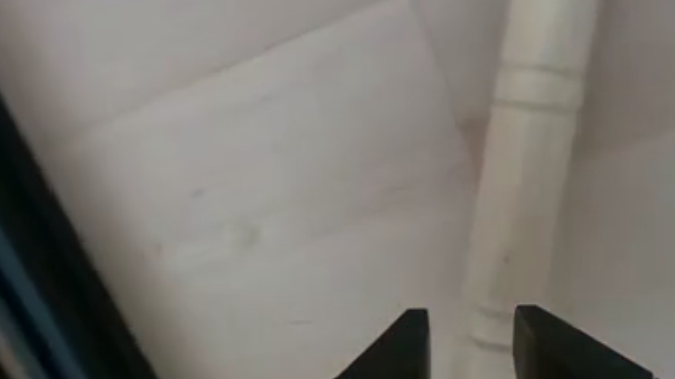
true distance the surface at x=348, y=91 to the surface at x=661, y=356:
9.5 cm
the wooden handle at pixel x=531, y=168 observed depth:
11.2 cm
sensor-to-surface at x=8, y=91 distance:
15.7 cm
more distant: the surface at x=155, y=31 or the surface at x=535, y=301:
The surface at x=155, y=31
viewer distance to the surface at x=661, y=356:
12.5 cm
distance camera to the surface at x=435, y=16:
11.9 cm
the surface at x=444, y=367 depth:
14.3 cm
